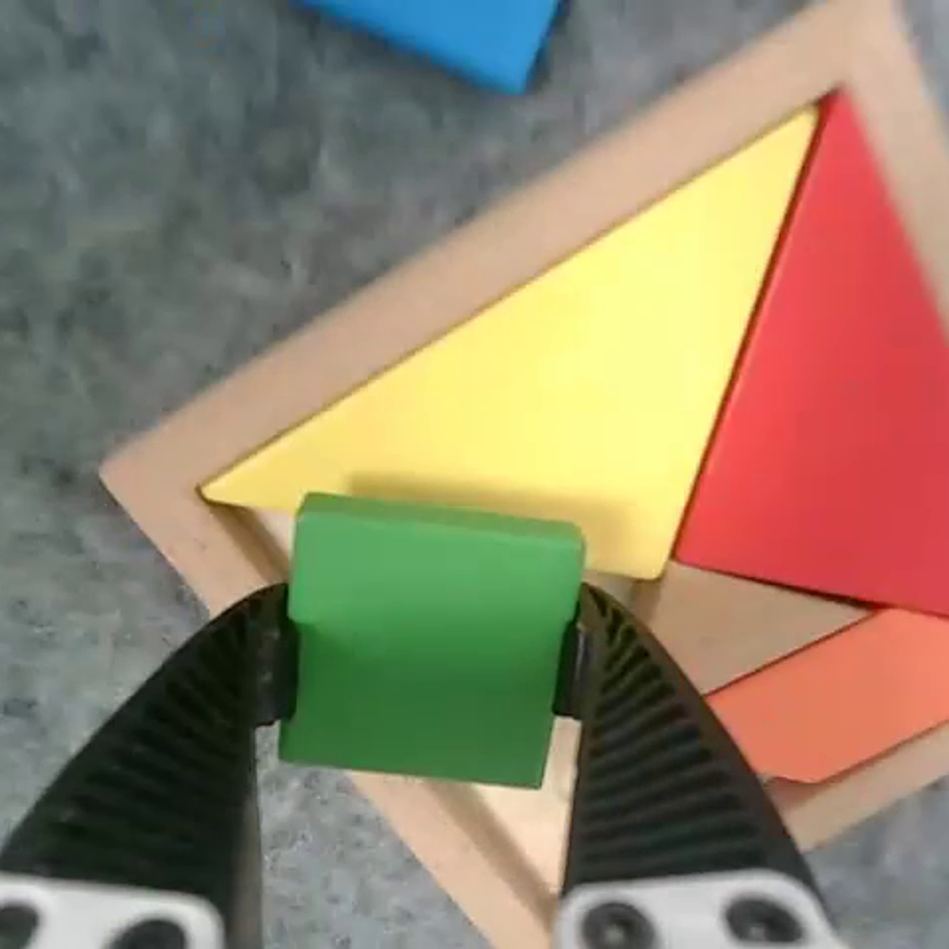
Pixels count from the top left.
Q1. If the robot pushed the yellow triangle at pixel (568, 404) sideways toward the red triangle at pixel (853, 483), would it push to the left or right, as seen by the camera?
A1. right

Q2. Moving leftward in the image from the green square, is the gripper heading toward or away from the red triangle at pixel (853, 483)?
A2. away from

